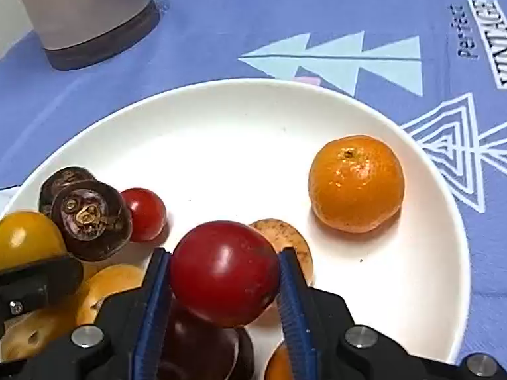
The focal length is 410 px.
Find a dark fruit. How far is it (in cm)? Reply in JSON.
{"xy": [89, 212], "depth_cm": 17.5}
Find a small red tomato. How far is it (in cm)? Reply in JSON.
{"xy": [145, 206], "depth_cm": 21.0}
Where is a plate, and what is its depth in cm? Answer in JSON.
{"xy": [226, 149], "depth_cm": 26.2}
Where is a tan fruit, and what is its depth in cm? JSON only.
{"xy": [119, 278], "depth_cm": 16.8}
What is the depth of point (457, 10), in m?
0.341
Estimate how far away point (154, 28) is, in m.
0.477
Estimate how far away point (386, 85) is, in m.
0.289
